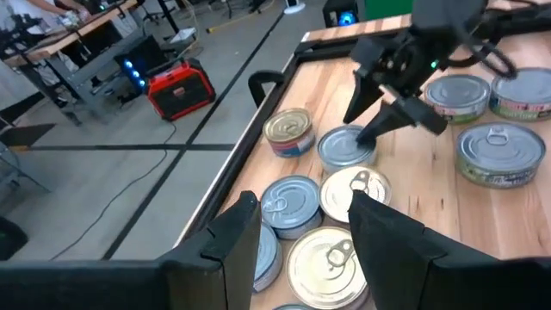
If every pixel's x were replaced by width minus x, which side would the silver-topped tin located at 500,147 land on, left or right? Left.
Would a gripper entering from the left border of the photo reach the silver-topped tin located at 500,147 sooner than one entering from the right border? No.
